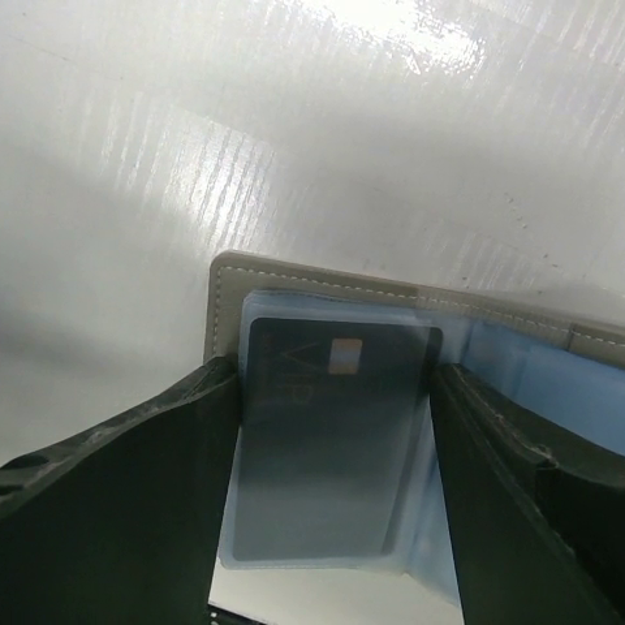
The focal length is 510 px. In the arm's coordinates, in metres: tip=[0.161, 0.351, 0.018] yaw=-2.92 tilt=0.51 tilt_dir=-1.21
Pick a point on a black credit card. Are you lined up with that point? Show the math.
Black credit card: pixel (335, 393)
Where the gripper would land: (335, 372)
Gap right in the image ≈ 0.000 m
Gap up in the image ≈ -0.004 m
Image right, in the arm's axes = (cos(yaw), sin(yaw)) = (cos(-2.92), sin(-2.92)) = (-0.976, -0.220)
Image up, in the arm's axes = (-sin(yaw), cos(yaw)) = (0.220, -0.976)
Move = gap right · image right + gap up · image up = 0.000 · (-0.976, -0.220) + (-0.004) · (0.220, -0.976) = (-0.001, 0.004) m
New position = tip + move = (0.161, 0.351) + (-0.001, 0.004) = (0.160, 0.355) m
Length of the move = √((-0.001)² + 0.004²) = 0.004 m
Lined up (within 0.02 m)? 0.004 < 0.02, so yes
